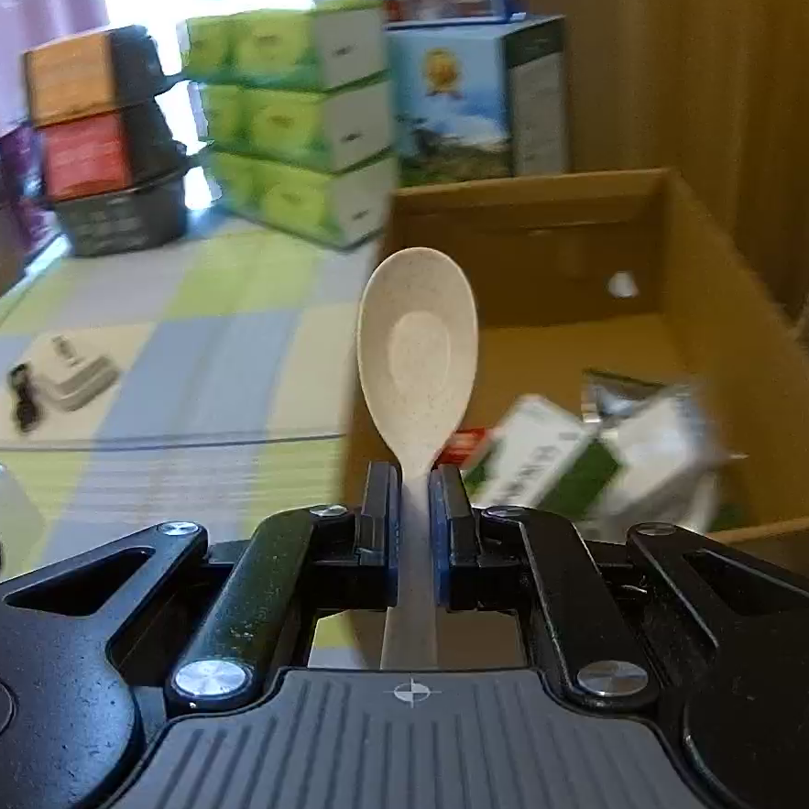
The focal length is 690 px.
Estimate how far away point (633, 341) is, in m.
0.524
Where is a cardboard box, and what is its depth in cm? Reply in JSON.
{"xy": [481, 93], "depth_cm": 64.6}
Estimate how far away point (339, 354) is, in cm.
56.3
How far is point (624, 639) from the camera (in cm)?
6.2
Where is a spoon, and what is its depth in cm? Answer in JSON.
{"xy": [420, 316], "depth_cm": 18.1}
